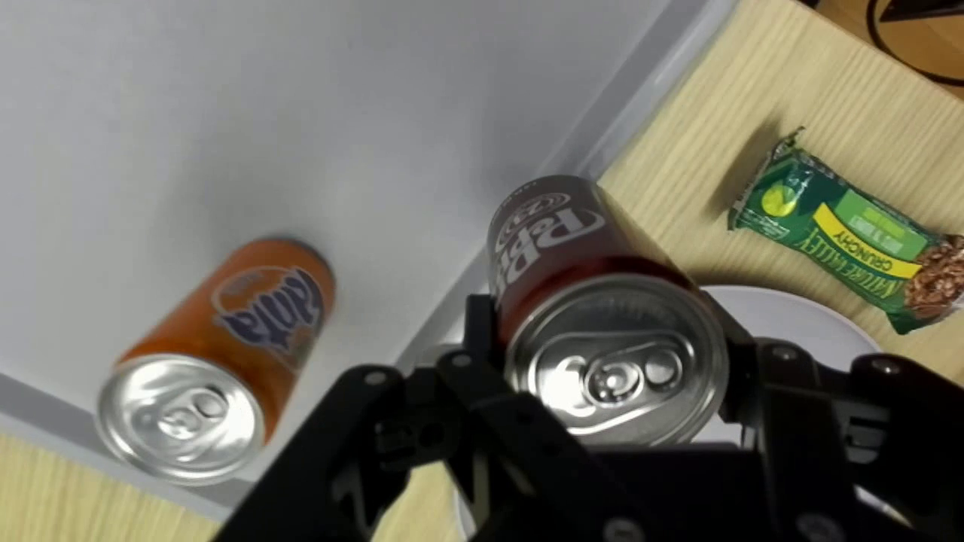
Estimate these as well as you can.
foreground pick, the Dr Pepper can @ (553, 234) vs the Fanta can @ (257, 317): Dr Pepper can
the Fanta can @ (257, 317) width estimate (metres): 0.06
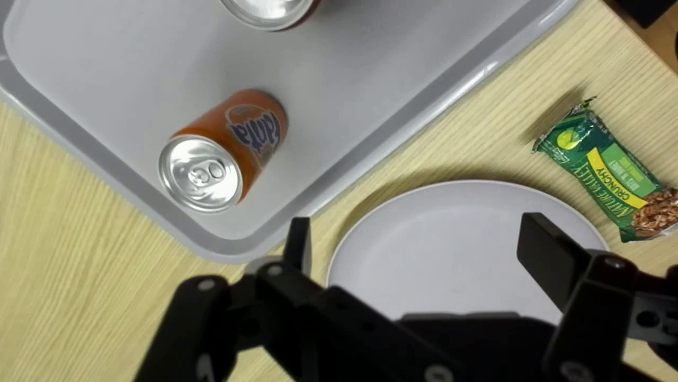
foreground pick, the wooden desk @ (64, 254) vs the Nature Valley bar @ (609, 170): Nature Valley bar
the orange Fanta can @ (233, 140) width estimate (metres): 0.06
